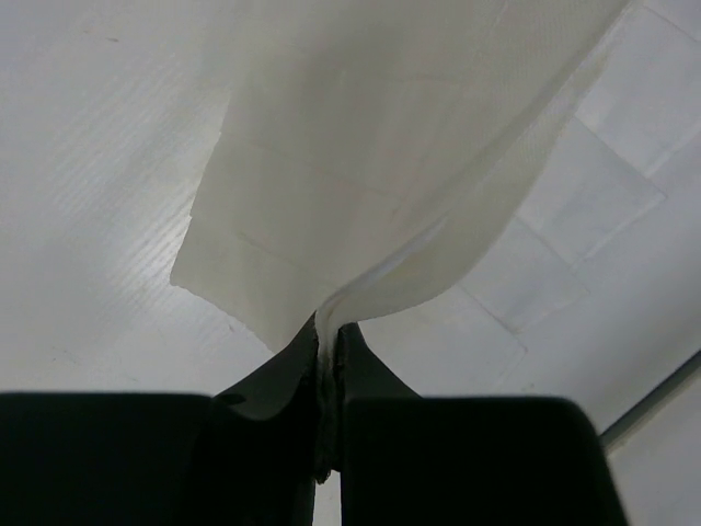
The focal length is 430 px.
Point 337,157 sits 24 cm from the camera.
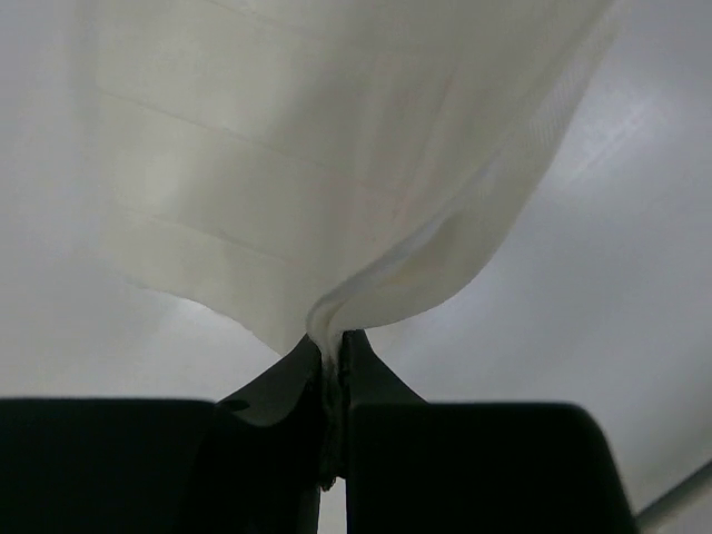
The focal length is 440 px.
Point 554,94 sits 23 cm from the camera.
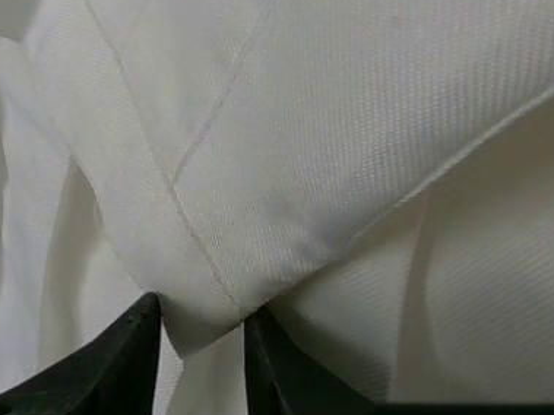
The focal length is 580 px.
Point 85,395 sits 8 cm from the camera.
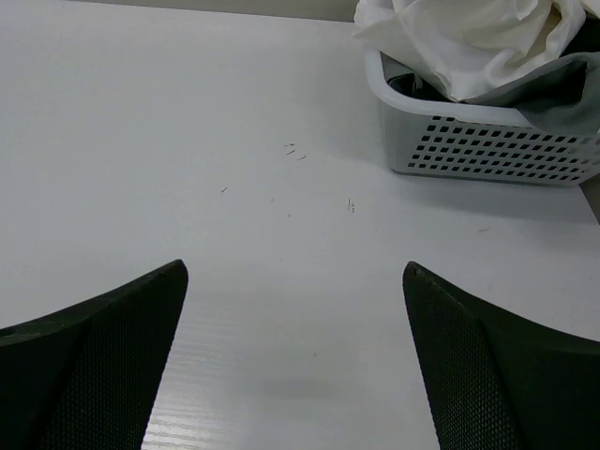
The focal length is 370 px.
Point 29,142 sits 36 cm from the camera.
